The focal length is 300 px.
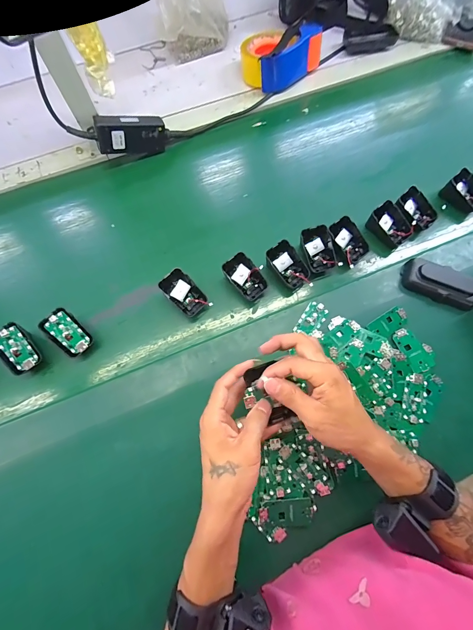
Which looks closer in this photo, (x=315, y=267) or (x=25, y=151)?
(x=315, y=267)

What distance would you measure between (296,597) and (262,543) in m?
0.075

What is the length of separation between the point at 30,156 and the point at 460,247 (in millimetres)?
788

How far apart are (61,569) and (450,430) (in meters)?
0.520

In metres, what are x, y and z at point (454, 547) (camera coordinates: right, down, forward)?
(0.219, 0.233, 0.299)

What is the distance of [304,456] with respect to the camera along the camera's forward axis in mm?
372

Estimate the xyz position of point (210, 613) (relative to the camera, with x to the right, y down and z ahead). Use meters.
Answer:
(-0.023, 0.260, 0.258)

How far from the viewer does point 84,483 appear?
0.386 metres

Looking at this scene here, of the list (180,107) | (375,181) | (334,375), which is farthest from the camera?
(180,107)

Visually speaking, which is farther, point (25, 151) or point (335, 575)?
point (25, 151)

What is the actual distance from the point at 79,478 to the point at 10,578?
125 mm

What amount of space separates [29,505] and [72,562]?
0.290 feet

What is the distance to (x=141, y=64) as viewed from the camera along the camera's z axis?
64.6 centimetres

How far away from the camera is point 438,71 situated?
675mm

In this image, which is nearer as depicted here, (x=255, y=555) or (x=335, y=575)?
(x=335, y=575)

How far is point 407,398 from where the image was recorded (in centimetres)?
40.4

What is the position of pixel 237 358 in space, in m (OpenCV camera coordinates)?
(0.002, 0.063, 0.427)

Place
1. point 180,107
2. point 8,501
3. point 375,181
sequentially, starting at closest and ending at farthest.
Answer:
point 8,501
point 375,181
point 180,107

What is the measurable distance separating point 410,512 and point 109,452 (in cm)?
35.6

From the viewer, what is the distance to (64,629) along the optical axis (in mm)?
339

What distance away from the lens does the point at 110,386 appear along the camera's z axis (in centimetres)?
42.7

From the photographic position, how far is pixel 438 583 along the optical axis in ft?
0.786

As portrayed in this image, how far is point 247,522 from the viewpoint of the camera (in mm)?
364
